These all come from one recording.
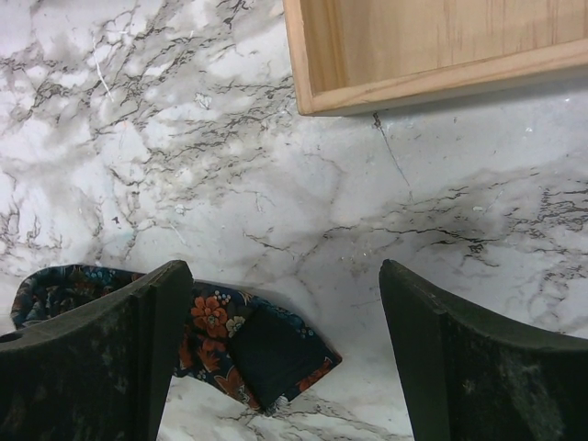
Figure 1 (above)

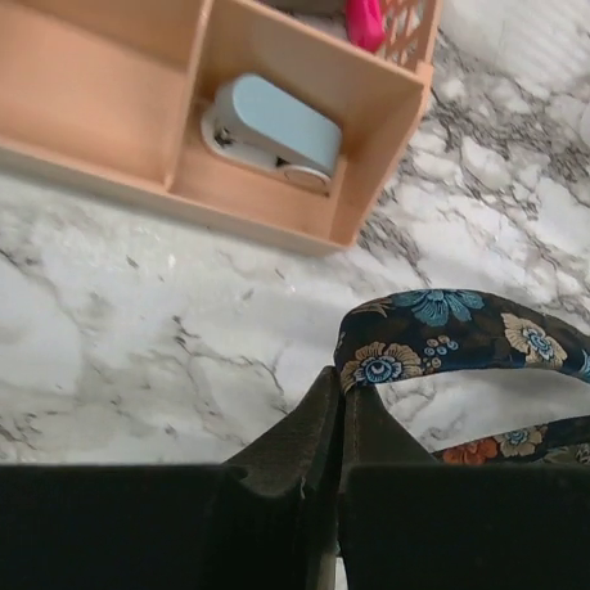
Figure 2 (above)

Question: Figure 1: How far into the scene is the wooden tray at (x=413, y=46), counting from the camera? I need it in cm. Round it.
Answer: I'd estimate 15 cm.

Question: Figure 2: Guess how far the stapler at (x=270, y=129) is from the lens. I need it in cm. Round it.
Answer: Estimated at 21 cm.

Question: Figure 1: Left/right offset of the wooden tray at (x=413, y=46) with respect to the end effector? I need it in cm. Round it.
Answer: Looks like 5 cm to the right.

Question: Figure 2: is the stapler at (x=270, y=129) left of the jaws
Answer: yes

